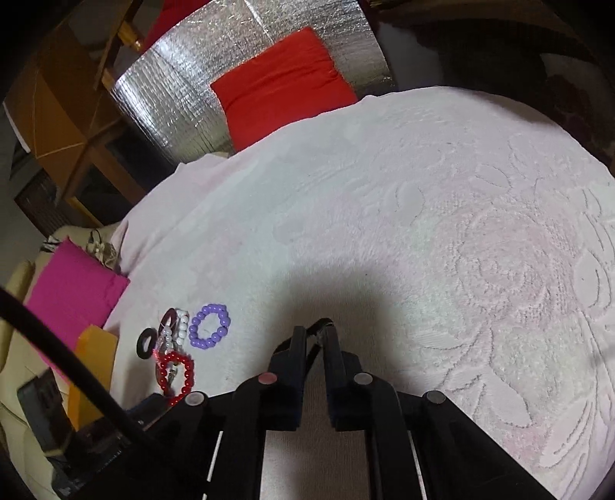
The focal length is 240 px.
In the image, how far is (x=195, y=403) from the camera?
62 mm

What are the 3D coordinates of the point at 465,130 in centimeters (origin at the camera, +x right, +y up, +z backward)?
(21.1, 19.2, -22.8)

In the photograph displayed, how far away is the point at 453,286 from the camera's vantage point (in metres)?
0.141

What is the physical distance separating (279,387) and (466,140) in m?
0.322

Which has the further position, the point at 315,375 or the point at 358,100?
the point at 358,100

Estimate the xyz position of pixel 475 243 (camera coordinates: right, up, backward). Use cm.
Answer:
(12.6, 2.1, -14.9)

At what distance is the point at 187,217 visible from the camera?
0.461m

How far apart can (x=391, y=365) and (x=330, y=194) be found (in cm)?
19.2

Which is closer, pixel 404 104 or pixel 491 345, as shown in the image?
pixel 491 345

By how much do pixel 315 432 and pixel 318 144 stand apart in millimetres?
398

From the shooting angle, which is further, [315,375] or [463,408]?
[315,375]

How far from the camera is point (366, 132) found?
31.9cm

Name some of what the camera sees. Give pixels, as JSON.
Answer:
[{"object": "thin black hair tie", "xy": [321, 322]}, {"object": "pink cloth", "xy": [73, 297]}]

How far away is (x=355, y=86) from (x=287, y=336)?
0.881 m

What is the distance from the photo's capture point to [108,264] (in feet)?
1.686

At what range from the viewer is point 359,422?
67 millimetres

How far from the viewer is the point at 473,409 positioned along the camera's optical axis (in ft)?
0.303

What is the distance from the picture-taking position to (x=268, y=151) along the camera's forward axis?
45.2 centimetres
